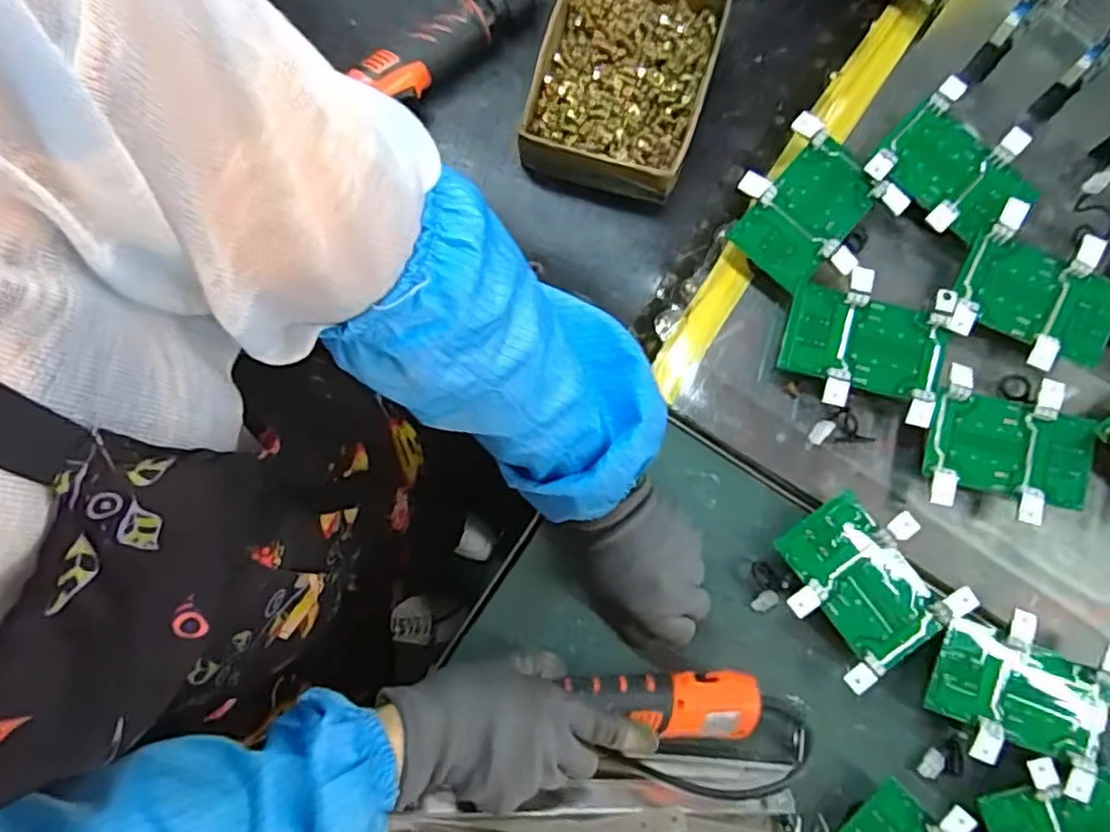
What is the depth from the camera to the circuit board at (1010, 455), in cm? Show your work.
Edge pixels: (926, 428), (1093, 463)
Physical span parallel to the image plane ≈ 12.6 cm
Span in the image = sqrt((1093 - 926)^2 + (463 - 428)^2) = 171 px
Focal length ≈ 670 px
Distance from the camera = focal length * physical span / span in the image = 670 * 12.6 / 171 = 49.4 cm
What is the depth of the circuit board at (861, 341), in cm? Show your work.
Edge pixels: (782, 334), (940, 372)
Physical span parallel to the image plane ≈ 12.4 cm
Span in the image = sqrt((940 - 782)^2 + (372 - 334)^2) = 163 px
Distance from the camera = focal length * physical span / span in the image = 670 * 12.4 / 163 = 51.0 cm
